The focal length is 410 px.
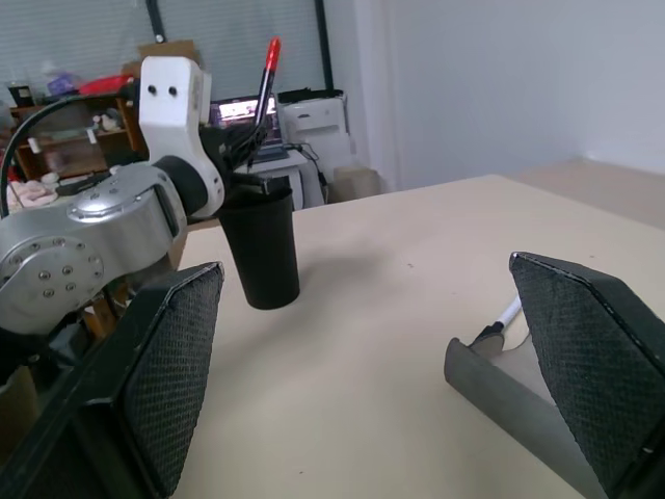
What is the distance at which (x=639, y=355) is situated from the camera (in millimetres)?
61

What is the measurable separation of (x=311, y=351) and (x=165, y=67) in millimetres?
246

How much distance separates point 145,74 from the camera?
278 millimetres

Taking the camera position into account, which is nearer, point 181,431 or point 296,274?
point 181,431

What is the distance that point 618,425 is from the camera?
0.065m

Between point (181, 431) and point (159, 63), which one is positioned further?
point (159, 63)

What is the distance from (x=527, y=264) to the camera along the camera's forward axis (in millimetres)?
94

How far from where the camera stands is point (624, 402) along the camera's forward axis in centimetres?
6.3

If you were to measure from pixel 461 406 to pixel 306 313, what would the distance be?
0.183 m

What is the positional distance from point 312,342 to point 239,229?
0.413ft

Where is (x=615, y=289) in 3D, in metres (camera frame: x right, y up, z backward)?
(0.051, -0.007, -0.071)

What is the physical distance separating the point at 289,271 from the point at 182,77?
0.705 feet

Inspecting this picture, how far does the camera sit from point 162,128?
282 millimetres

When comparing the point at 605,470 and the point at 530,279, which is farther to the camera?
the point at 530,279

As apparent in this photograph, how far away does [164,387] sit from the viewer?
0.066 metres

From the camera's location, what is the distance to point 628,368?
6.3 centimetres

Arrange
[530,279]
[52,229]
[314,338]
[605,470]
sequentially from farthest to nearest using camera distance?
[314,338] → [52,229] → [530,279] → [605,470]

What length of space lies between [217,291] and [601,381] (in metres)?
0.081

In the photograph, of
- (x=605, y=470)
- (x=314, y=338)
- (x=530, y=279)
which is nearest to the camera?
(x=605, y=470)

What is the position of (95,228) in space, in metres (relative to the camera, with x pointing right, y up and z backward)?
(-0.132, 0.012, -0.232)

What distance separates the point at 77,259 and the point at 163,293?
7.54 inches

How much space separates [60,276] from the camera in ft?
0.738

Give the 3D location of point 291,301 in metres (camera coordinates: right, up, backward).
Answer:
(-0.038, -0.056, -0.441)
